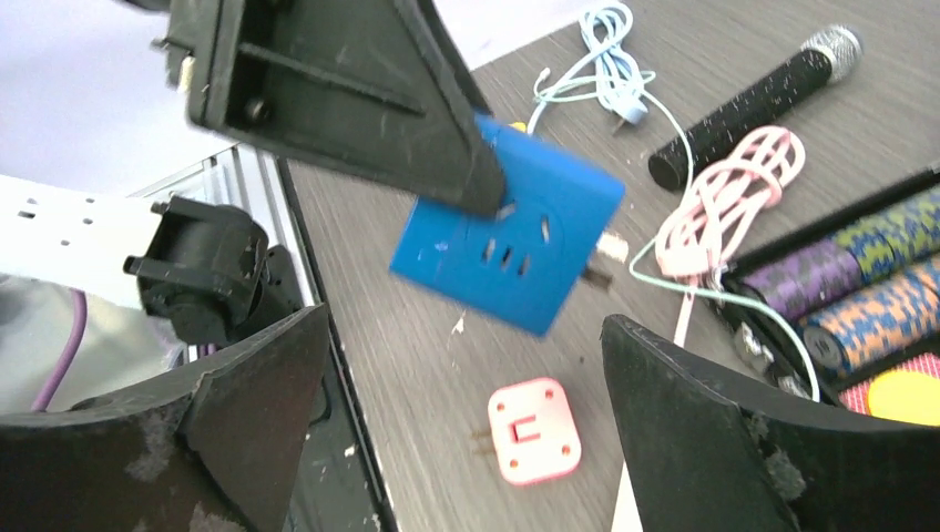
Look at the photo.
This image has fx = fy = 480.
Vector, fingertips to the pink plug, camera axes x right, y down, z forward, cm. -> [4.7, 10.2, 17.4]
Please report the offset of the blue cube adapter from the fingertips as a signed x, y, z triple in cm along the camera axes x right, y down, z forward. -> [1.3, -1.8, 0.6]
